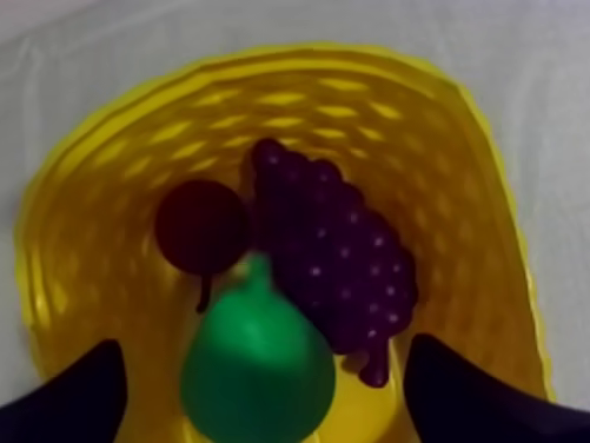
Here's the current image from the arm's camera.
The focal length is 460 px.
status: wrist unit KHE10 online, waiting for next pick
1. So how far away from us is the yellow basket at x=213, y=73 in this picture (m)?
0.191 metres
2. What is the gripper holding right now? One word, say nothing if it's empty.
nothing
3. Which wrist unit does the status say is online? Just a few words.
wrist unit KHE10
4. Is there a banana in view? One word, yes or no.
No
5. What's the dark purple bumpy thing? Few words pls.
toy bunch of grapes
6. For this image, is pixel x=516, y=165 less than 0.1 metres away from the camera?
no
